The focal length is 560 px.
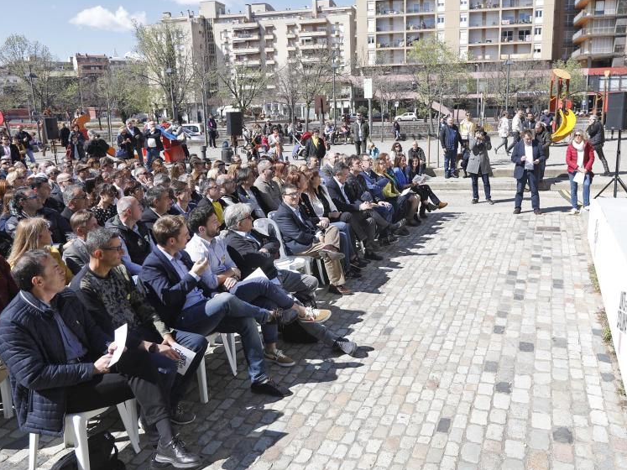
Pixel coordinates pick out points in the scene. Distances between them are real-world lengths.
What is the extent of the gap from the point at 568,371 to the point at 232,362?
118 inches

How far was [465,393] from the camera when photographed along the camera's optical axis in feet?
15.2

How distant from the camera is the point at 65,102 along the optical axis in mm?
56116

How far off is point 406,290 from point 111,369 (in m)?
4.46

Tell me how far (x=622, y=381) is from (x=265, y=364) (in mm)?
3121

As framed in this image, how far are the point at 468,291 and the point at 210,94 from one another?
6190cm

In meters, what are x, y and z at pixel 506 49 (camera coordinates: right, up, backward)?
(25.71, 24.61, -75.32)

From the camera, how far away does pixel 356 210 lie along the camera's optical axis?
882cm

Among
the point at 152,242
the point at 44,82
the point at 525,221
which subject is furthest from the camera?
the point at 44,82

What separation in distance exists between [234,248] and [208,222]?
55cm

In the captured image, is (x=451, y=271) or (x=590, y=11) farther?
(x=590, y=11)

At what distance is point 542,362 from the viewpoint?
16.8 ft

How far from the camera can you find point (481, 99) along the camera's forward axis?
50.3 metres

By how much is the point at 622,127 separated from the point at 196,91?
173 ft

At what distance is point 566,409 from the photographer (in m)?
4.30

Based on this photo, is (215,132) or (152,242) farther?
(215,132)

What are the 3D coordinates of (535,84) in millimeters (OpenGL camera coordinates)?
(23692, 16086, -60323)

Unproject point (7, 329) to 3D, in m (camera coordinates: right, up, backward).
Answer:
(-1.80, -0.56, -3.34)

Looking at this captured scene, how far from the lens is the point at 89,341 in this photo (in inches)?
153

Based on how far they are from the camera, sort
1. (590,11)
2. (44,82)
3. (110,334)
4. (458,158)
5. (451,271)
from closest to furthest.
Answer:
1. (110,334)
2. (451,271)
3. (458,158)
4. (44,82)
5. (590,11)

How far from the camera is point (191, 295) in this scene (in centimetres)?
488

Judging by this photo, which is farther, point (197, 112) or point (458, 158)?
point (197, 112)

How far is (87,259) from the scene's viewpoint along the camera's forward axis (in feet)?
16.7
